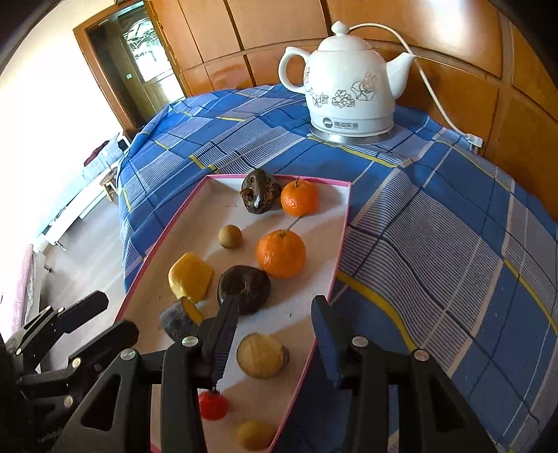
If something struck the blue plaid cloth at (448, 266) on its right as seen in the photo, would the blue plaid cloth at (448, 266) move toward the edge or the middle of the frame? the middle
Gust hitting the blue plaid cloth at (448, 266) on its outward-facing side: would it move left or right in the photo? left
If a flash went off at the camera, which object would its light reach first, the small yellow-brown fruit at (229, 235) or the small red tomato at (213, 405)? the small red tomato
